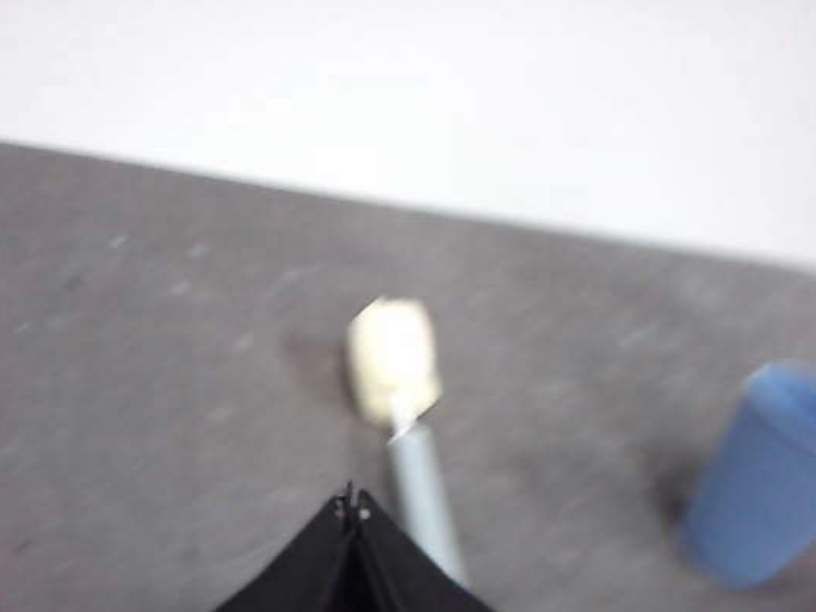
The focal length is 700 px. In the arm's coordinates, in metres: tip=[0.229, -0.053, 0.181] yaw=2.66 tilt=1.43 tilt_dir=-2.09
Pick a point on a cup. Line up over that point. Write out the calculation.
Cup: pixel (761, 473)
Where the gripper would land: below the picture
Error right in the picture ≈ 0.256 m
Error up in the picture ≈ 0.208 m
Picture right, in the arm's axes = (cos(yaw), sin(yaw)) = (cos(2.66), sin(2.66)) = (-0.886, 0.463)
Picture up, in the arm's axes = (-sin(yaw), cos(yaw)) = (-0.463, -0.886)
Move = error right × picture right + error up × picture up = 0.256 × (-0.886, 0.463) + 0.208 × (-0.463, -0.886) = (-0.323, -0.066) m
Goal = tip + move = (0.229, -0.053) + (-0.323, -0.066) = (-0.094, -0.119) m
Length of the move = √((-0.323)² + (-0.066)²) = 0.330 m
Lined up already (within 0.02 m)? 0.330 ≥ 0.02, so no
